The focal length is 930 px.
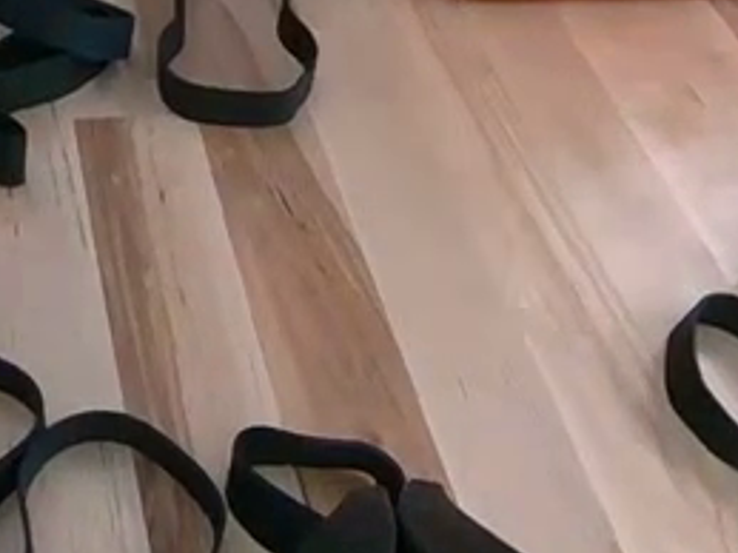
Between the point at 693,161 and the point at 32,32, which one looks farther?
the point at 693,161

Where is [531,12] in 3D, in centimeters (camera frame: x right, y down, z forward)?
(7.2, -11.7, 43.5)

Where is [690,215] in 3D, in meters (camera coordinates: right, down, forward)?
(0.123, -0.023, 0.368)

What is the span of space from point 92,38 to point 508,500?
8.43 inches

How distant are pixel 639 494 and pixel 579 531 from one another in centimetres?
2.5

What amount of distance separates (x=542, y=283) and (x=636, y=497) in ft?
0.272

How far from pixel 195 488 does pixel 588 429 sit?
0.125 metres

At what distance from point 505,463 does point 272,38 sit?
202 millimetres

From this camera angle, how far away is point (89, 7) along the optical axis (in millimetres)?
342

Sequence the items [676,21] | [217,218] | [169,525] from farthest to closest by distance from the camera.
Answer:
[676,21] > [217,218] > [169,525]

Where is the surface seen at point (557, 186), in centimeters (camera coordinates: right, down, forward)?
(7.1, -3.3, 36.1)

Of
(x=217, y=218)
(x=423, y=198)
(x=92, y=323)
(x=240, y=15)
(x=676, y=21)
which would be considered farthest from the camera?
(x=676, y=21)

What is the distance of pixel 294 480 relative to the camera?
0.254m

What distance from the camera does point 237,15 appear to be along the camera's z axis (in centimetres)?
38.7

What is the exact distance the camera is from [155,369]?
270 mm

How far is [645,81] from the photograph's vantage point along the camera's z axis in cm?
42.0

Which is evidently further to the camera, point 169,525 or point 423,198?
point 423,198

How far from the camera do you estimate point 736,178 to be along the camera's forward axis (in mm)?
388

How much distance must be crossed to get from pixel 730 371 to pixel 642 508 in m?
0.070

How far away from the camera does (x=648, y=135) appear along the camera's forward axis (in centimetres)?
39.4

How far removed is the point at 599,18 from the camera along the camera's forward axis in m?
0.445

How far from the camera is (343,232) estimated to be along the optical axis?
32.2 centimetres

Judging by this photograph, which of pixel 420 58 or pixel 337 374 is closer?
pixel 337 374
